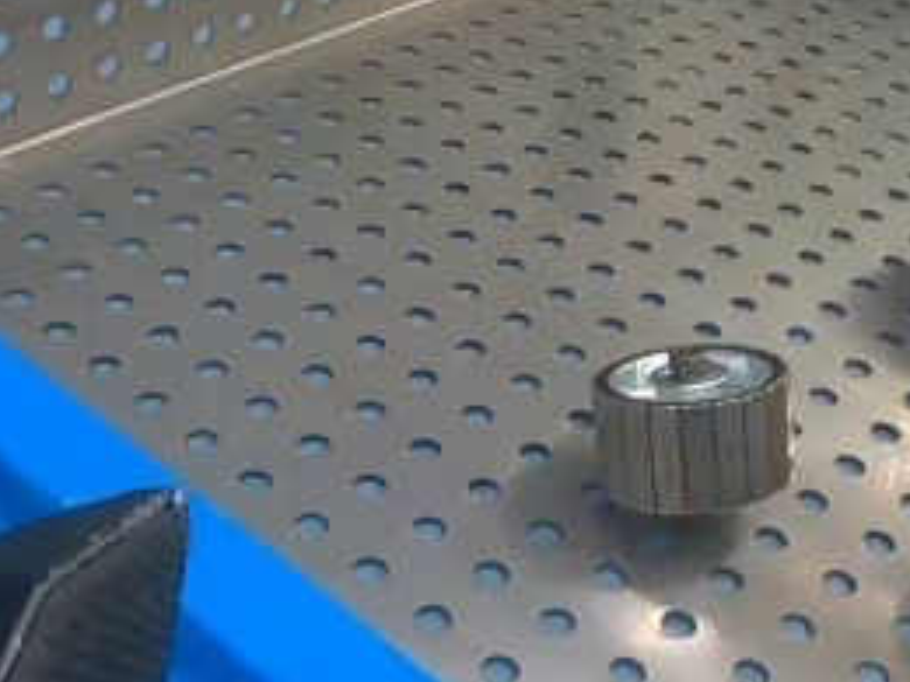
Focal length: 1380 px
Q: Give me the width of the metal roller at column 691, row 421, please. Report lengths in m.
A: 0.034
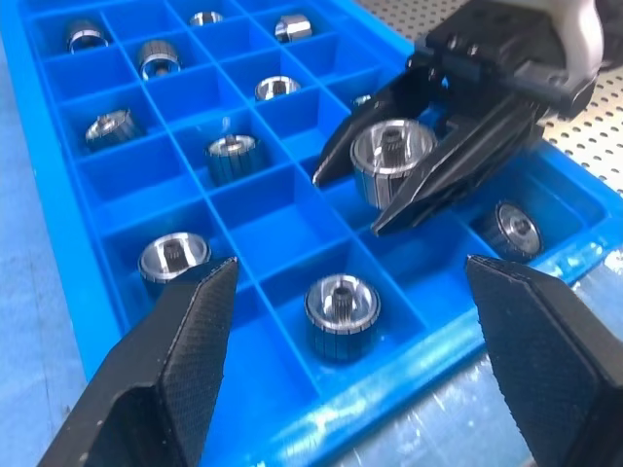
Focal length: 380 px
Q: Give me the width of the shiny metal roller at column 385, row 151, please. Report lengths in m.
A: 0.038
